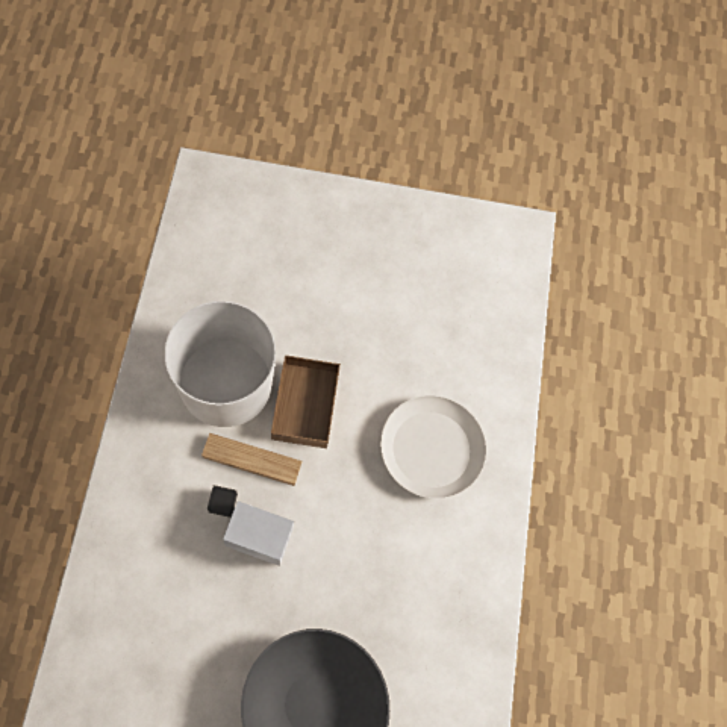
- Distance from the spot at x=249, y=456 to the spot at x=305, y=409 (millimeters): 101 millimetres
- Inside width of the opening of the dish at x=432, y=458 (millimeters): 136 millimetres
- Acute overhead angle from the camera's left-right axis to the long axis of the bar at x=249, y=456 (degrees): 15°
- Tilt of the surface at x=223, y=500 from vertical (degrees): 89°
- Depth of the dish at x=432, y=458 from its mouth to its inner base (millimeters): 18 millimetres
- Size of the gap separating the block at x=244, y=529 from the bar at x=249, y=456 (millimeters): 50 millimetres
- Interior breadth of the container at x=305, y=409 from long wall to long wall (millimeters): 72 millimetres
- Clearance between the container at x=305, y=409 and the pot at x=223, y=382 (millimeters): 10 millimetres
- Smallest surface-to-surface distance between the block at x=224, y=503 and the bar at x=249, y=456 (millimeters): 32 millimetres
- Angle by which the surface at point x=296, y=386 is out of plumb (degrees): 90°
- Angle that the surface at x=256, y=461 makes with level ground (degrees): 1°
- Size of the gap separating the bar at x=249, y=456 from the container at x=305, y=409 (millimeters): 18 millimetres
